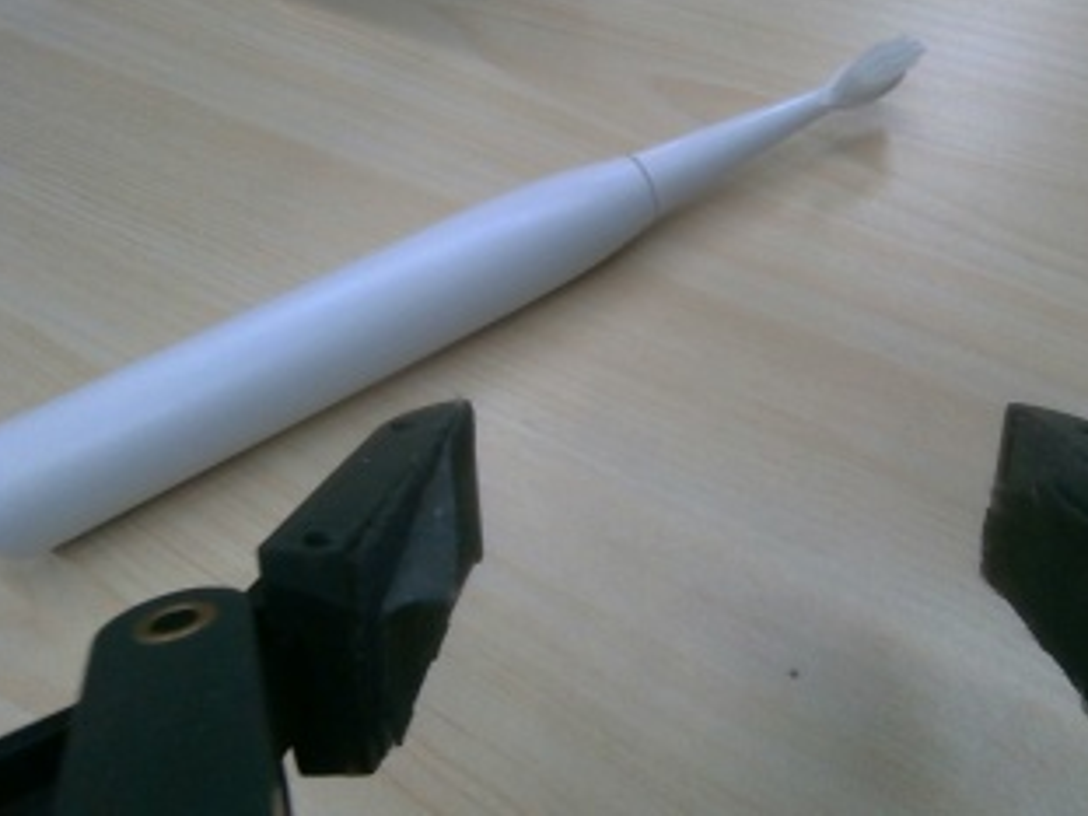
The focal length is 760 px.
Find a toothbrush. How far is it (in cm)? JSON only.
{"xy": [85, 457], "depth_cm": 14.6}
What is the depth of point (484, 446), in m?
0.16
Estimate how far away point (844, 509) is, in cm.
15.1
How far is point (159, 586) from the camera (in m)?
0.15
